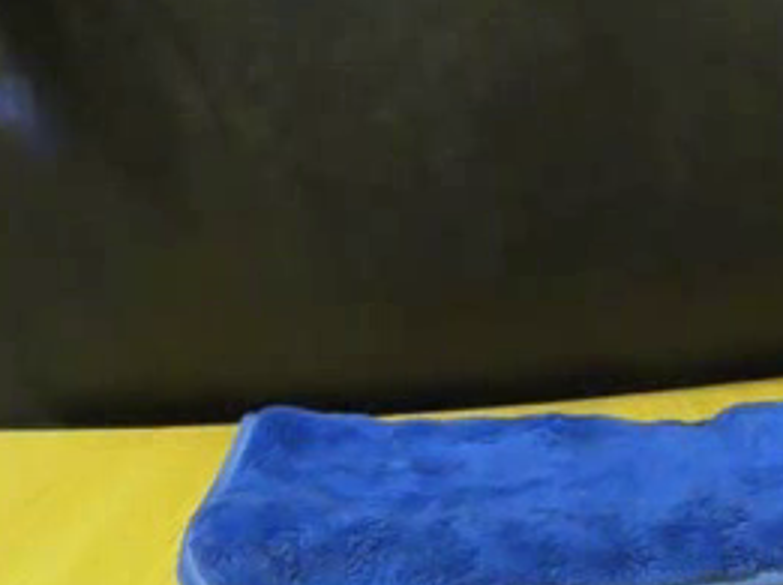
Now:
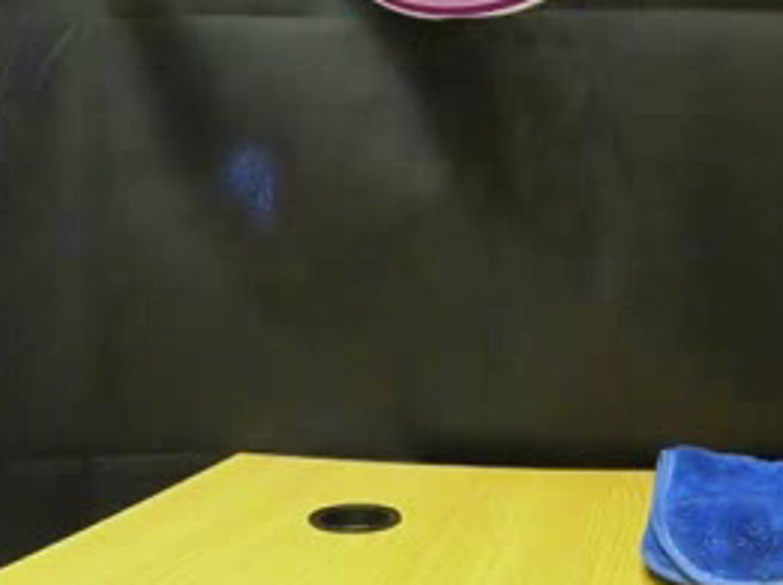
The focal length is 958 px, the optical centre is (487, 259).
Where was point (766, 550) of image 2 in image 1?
[294, 574]
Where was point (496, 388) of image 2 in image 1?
[97, 343]
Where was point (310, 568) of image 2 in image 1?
out of view
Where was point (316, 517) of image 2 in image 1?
out of view
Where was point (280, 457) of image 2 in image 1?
out of view
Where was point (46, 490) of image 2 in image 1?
out of view
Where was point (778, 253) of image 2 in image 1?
[394, 149]
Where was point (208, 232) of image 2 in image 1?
out of view
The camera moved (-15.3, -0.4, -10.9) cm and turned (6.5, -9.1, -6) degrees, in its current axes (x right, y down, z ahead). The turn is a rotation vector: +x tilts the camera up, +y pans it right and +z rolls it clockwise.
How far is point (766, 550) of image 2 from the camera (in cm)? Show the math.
Match in image 1: (294, 574)
Lens distortion: too large to triangulate
Depth by eye ≈ 39.6 cm
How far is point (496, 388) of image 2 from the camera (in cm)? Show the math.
Match in image 1: (97, 343)
Lens distortion: too large to triangulate
Depth by eye ≈ 64.5 cm
